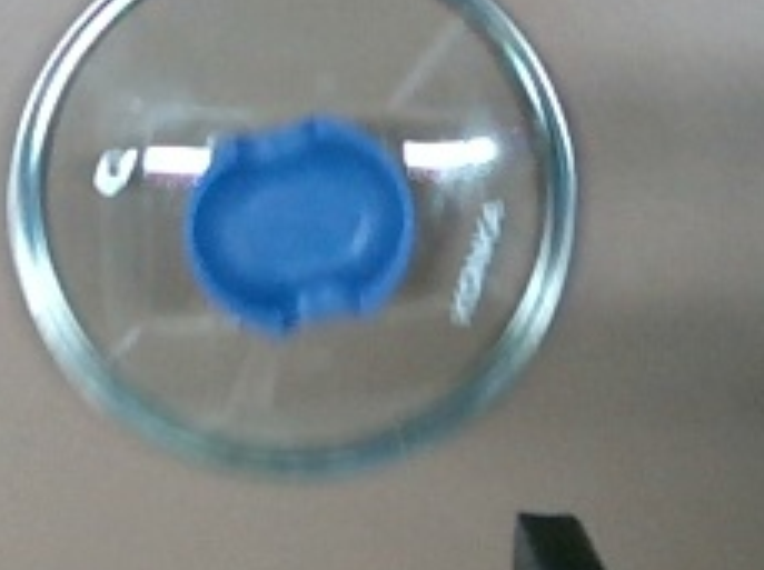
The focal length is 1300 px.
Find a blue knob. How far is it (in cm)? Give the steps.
Position in the image: (301, 215)
Edges: (190, 250), (411, 200)
Span in pixels = √((411 − 190)² + (250 − 200)²) = 227 px
Real span ≈ 5.9 cm
Depth = focal length × real span ÷ span in pixels = 1300 × 5.9 ÷ 227 = 33.8 cm
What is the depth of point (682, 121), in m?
0.396
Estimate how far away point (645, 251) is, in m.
0.398
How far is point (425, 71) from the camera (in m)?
0.395
